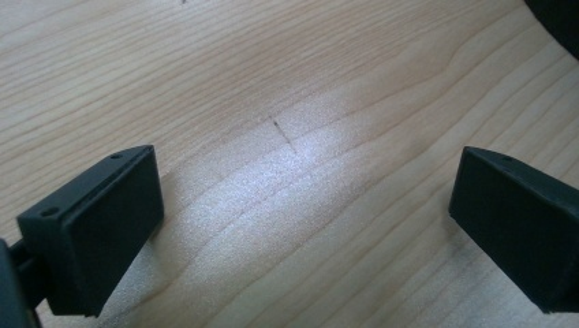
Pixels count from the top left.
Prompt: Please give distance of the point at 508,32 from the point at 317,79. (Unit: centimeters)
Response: The distance is about 9.5 centimeters.

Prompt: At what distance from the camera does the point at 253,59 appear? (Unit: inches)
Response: 4.7 inches or so.

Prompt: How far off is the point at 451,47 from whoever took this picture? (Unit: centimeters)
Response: Estimated at 12.9 centimeters.

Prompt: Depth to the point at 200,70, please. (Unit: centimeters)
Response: Roughly 11.5 centimeters from the viewpoint.

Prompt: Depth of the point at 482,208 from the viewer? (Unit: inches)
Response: 3.1 inches, roughly.

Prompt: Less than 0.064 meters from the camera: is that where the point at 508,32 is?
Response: Nope.

